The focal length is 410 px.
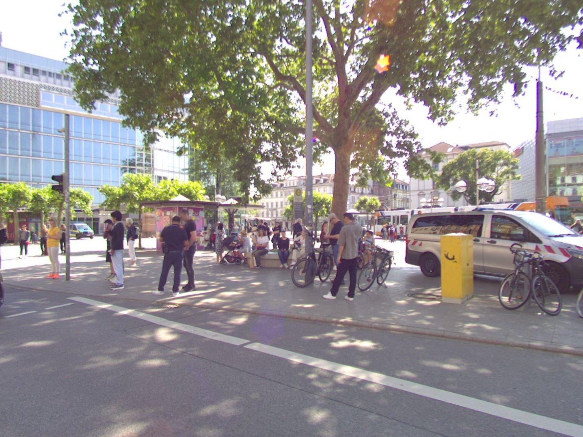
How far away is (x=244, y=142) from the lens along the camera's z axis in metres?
13.9

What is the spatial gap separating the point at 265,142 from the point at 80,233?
39.3 meters

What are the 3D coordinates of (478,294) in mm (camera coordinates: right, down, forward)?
(3952, 1561, 8798)

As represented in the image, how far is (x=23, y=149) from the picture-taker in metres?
65.4

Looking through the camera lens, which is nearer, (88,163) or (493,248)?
(493,248)

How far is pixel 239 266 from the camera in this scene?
47.7 ft

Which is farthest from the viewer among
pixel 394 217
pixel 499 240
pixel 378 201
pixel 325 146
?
pixel 378 201

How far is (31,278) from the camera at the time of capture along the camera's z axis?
1104 cm

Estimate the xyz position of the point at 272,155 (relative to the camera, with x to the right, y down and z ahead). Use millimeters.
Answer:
(-739, -2403, 15768)

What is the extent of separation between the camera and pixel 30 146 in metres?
65.7

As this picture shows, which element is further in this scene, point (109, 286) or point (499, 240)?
point (499, 240)

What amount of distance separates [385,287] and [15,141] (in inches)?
2916

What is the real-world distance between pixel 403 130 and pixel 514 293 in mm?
6913

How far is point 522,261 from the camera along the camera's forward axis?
26.6 ft

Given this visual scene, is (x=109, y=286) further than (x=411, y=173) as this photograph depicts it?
No

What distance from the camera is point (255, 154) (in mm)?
13441

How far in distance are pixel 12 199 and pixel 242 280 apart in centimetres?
3460

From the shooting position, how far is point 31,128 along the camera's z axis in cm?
6622

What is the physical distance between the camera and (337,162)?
1615 cm

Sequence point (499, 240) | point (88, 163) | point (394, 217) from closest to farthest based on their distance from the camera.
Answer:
point (499, 240) < point (394, 217) < point (88, 163)

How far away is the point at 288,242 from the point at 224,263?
283 cm

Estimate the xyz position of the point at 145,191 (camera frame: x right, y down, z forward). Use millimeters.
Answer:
(-9575, -1739, 26044)

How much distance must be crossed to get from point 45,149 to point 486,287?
75.8 meters
